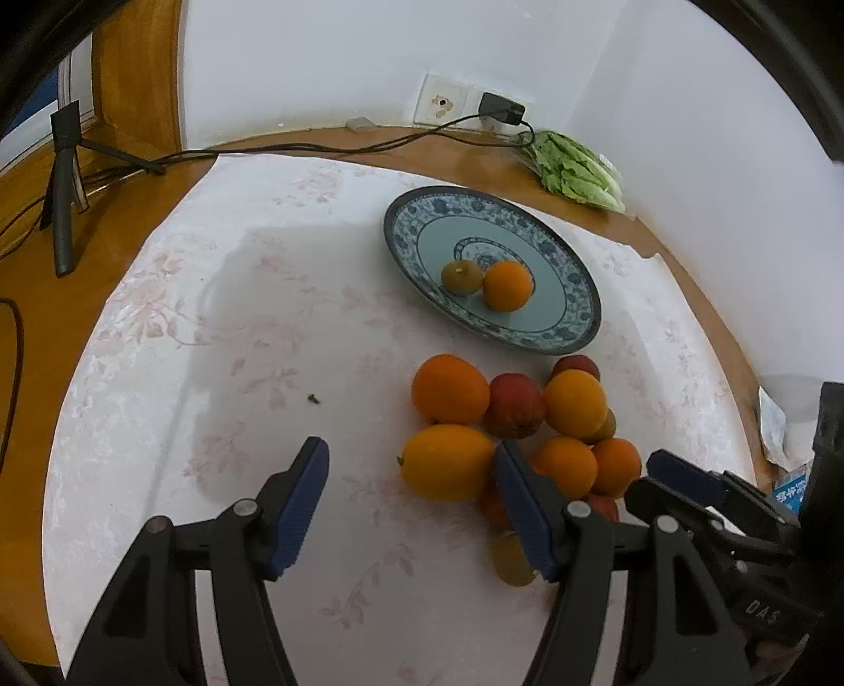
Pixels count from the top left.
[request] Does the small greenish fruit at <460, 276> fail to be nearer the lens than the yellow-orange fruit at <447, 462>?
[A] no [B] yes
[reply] [B] yes
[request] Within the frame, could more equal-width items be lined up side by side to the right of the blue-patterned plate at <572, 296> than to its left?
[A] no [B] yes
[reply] [A] no
